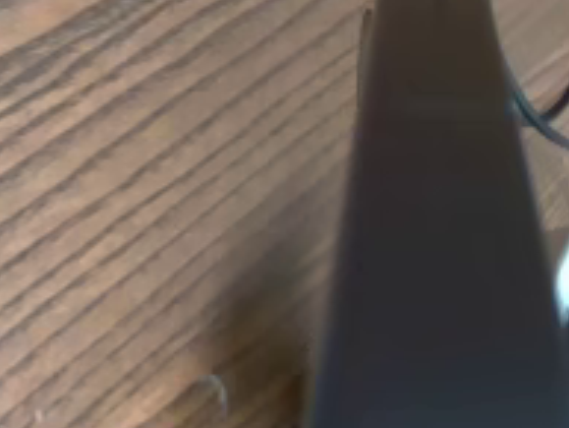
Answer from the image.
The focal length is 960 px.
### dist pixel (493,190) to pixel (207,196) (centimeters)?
18.3 cm

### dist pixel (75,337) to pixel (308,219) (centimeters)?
9.5 cm

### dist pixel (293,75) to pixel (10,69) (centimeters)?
10.1 cm

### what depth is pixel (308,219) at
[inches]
11.7 in

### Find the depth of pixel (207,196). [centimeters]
25.7 cm

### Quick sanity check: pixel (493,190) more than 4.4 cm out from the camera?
yes

